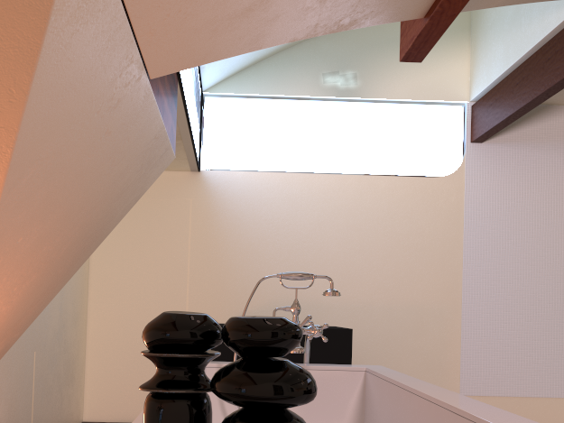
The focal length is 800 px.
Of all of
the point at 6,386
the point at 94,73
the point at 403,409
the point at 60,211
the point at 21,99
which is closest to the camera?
the point at 21,99

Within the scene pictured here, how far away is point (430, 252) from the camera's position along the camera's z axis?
6130 mm

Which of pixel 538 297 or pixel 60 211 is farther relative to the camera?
pixel 538 297

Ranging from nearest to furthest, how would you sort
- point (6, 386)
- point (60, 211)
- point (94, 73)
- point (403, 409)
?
point (94, 73)
point (403, 409)
point (60, 211)
point (6, 386)

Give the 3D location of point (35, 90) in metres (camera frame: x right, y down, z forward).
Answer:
(-0.54, -0.26, 1.77)

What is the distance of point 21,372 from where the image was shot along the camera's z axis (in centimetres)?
403

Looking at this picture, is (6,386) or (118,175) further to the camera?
(6,386)

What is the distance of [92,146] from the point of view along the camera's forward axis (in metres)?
2.42

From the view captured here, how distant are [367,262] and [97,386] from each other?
2.24 meters

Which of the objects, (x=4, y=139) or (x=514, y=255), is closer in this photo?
(x=4, y=139)

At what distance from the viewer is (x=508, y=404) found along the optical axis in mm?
6029

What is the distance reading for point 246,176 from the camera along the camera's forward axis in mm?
6125

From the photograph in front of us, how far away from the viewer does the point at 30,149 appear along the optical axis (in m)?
1.99

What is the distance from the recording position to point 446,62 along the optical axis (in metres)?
6.38

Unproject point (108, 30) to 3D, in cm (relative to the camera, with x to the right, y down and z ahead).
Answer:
(-41, -42, 191)

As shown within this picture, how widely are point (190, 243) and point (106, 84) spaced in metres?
3.92

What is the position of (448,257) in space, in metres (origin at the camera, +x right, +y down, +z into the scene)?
(1.27, 0.35, 6.14)

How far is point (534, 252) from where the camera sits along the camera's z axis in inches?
243

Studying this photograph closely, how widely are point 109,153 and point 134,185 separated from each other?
0.66 metres

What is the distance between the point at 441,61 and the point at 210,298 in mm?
2561

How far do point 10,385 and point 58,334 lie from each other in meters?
1.08

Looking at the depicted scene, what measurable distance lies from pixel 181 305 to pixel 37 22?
4.48 metres

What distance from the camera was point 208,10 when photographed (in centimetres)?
220
